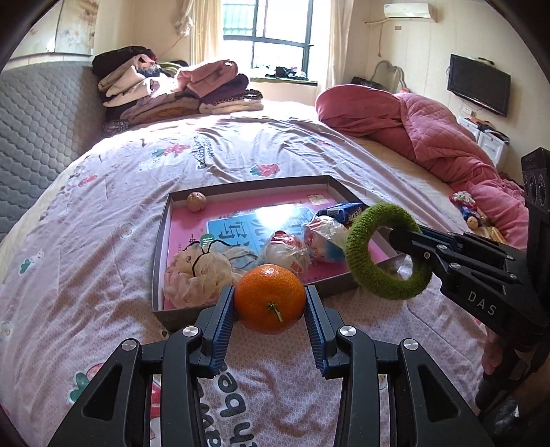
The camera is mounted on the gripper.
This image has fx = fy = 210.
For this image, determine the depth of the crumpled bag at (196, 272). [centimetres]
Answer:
Around 18.2 cm
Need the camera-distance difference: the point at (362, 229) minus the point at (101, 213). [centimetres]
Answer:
Around -16.9 cm
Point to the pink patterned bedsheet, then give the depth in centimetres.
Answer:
(103, 240), 25.2 cm
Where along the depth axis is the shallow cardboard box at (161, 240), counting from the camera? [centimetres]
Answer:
Around 24.3 cm
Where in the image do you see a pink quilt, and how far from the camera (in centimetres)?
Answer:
(430, 130), 53.2 cm
